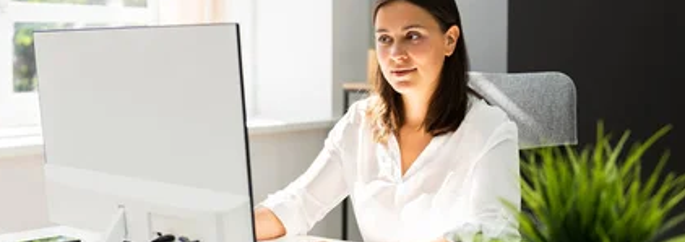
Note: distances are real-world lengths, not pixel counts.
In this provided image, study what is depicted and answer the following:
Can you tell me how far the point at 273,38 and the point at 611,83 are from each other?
1.53m

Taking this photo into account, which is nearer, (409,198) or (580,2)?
(409,198)

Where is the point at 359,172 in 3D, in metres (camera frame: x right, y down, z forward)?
(0.04, 0.12, 2.57)

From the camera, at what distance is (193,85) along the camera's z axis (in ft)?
5.39

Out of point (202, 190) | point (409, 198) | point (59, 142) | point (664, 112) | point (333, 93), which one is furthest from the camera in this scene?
point (333, 93)

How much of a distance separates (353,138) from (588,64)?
4.32ft

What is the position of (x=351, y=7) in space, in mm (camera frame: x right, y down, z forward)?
(36, -462, 4531)

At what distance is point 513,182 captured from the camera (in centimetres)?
231

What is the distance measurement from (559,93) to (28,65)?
6.53 ft

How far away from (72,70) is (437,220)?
35.4 inches

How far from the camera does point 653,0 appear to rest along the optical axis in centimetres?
354

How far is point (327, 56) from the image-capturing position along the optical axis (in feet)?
14.6

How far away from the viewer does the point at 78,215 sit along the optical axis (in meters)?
1.97

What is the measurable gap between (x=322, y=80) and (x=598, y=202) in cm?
327

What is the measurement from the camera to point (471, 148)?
94.1 inches

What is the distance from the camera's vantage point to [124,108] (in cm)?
180

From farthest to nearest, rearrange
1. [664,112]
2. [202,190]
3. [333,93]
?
[333,93] > [664,112] > [202,190]

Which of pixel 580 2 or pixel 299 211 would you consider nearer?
pixel 299 211

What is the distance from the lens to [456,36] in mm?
2504

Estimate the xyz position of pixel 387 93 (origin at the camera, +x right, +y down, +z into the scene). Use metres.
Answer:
(0.10, -0.06, 2.58)

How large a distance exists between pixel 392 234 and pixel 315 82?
2.08m

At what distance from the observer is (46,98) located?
6.52 ft

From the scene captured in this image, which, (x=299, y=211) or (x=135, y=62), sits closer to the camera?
(x=135, y=62)
